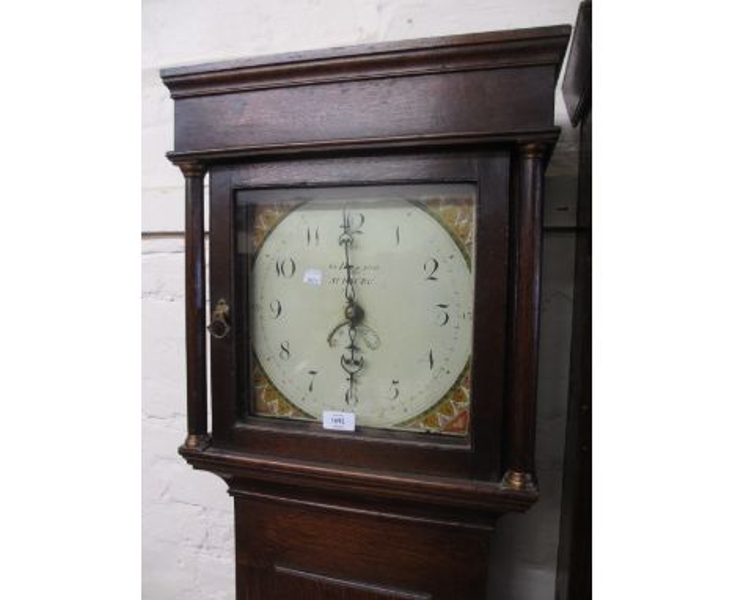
length the ornate clock hands at (351, 313) please Answer: Around 25.0 centimetres
Could you tell me the width of the ornate clock hands at (351, 313)? Answer: Around 2.4 centimetres
Checking: how far is the ornate clock hands at (351, 313) from my camera right now? Answer: Around 74.2 centimetres
